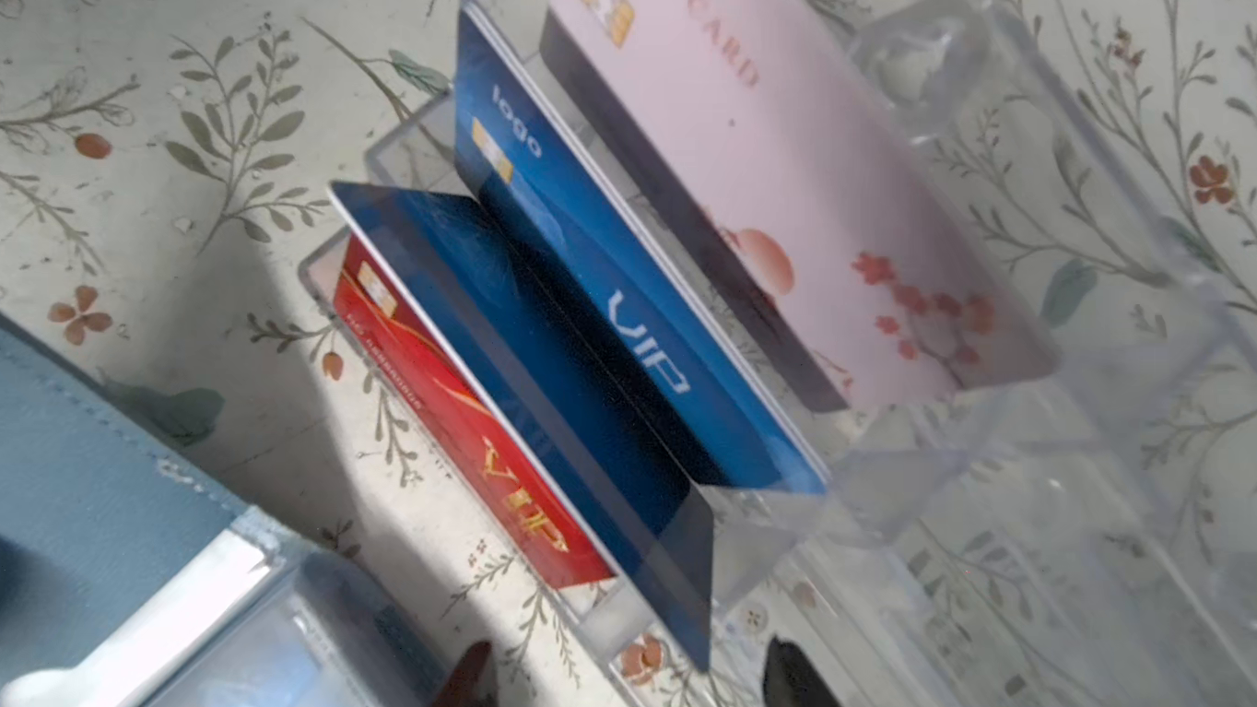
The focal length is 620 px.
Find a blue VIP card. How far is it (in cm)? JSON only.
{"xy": [542, 189], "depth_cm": 10.5}
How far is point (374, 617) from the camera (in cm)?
14.5
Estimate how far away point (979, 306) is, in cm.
8.1
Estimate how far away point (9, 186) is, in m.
0.15
